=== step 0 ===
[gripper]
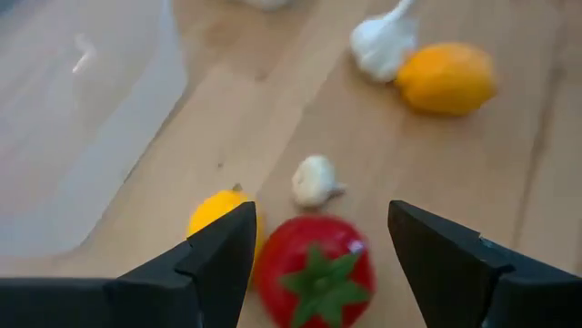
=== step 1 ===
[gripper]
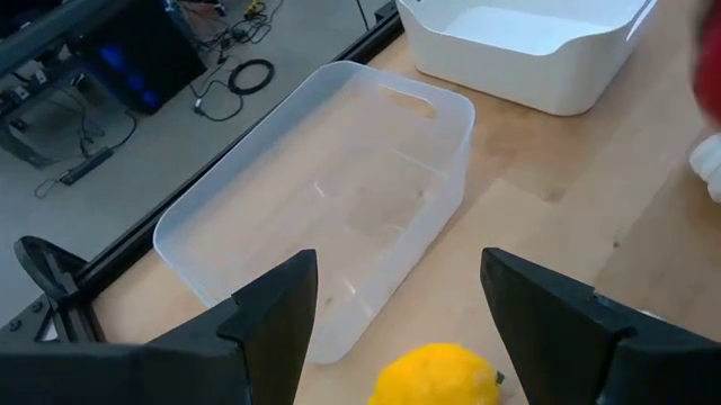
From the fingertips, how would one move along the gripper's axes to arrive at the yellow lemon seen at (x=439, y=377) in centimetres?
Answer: Right: 2.8 centimetres; down: 8.9 centimetres; forward: 4.6 centimetres
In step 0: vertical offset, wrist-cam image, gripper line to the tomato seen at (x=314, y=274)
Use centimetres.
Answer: Down: 4.3 centimetres
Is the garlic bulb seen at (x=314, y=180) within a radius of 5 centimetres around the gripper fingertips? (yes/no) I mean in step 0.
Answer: No
